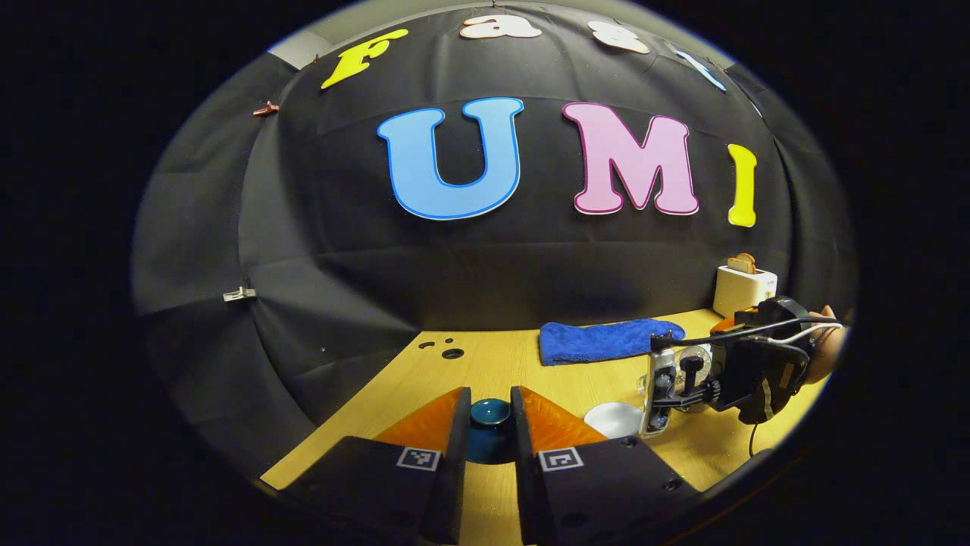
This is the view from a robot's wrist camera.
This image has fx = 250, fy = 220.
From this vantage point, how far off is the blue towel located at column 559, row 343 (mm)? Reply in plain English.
It's roughly 532 mm from the lens.

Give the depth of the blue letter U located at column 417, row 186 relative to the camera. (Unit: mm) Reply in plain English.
About 466 mm.

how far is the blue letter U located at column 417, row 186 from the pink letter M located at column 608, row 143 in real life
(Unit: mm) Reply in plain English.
Around 421 mm.

